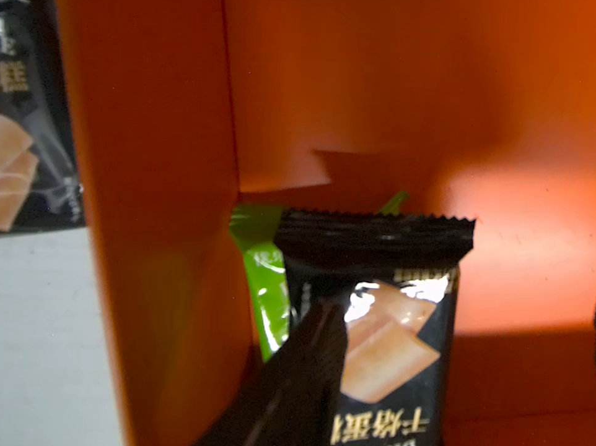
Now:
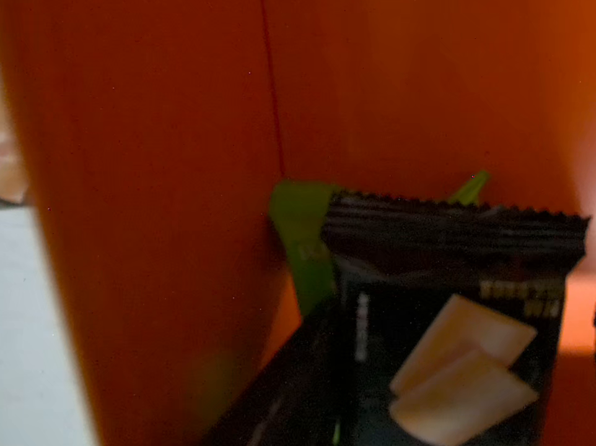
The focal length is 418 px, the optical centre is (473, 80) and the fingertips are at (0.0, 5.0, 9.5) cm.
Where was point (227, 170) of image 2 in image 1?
[199, 194]
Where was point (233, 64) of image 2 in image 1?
[205, 116]
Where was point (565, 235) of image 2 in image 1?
[458, 233]
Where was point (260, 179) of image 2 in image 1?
[223, 205]
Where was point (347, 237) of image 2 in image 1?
[295, 242]
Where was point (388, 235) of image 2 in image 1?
[327, 239]
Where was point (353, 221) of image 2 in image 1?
[300, 231]
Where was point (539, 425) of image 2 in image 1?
[443, 381]
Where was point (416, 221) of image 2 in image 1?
[349, 228]
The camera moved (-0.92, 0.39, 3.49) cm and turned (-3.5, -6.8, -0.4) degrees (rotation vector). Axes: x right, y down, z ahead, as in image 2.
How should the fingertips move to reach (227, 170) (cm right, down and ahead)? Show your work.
In image 1: (199, 194)
Lens distortion: small
Corrected for the turn = (199, 194) rotated by (3.5, 6.8, 0.4) degrees = (268, 159)
Disparity in x = 268 − 227 = 41 px
Pixels from centre = 268 − 473 = -205 px
Depth = (focal length × move right − pixels from centre × move ahead) / disparity = (418 × (-0.92) − (-205) × 3.49) / 41 = (-384.56 − (-715.45)) / 41 = 330.89 / 41 = 8.1 cm
Right of the camera = (x − centre x) × depth / focal length = (227 − 473) × 8.1 / 418 = -4.8 cm
Down from the camera = (y − centre y) × depth / focal length = (170 − 80) × 8.1 / 418 = 1.7 cm
From the fingertips = (right, down, depth) − fingertips = (-4.8, 1.7, 8.1) − (0.0, 5.0, 9.5) = (-4.8, -3.3, -1.4) cm
Between the fingers? no
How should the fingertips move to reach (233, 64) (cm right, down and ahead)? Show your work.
In image 1: (205, 116)
Lens distortion: small
Corrected for the turn = (205, 116) rotated by (3.5, 6.8, 0.4) degrees = (271, 87)
Disparity in x = 271 − 233 = 38 px
Pixels from centre = 271 − 473 = -202 px
Depth = (focal length × move right − pixels from centre × move ahead) / disparity = (418 × (-0.92) − (-202) × 3.49) / 38 = (-384.56 − (-704.98)) / 38 = 320.42 / 38 = 8.4 cm
Right of the camera = (x − centre x) × depth / focal length = (233 − 473) × 8.4 / 418 = -4.8 cm
Down from the camera = (y − centre y) × depth / focal length = (64 − 80) × 8.4 / 418 = -0.3 cm
From the fingertips = (right, down, depth) − fingertips = (-4.8, -0.3, 8.4) − (0.0, 5.0, 9.5) = (-4.8, -5.3, -1.1) cm
Between the fingers? no
